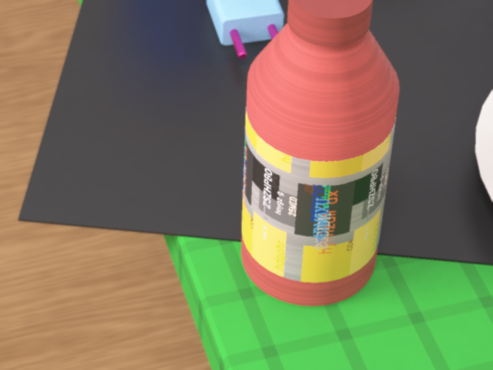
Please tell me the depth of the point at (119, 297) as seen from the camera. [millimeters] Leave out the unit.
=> 1753
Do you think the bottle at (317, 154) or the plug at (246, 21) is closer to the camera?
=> bottle
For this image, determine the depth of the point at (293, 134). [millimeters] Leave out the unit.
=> 521
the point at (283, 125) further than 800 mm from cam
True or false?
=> False.
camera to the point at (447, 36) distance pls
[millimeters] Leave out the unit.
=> 711
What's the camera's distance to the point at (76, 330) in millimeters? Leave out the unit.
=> 1715
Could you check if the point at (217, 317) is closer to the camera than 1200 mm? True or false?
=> True.
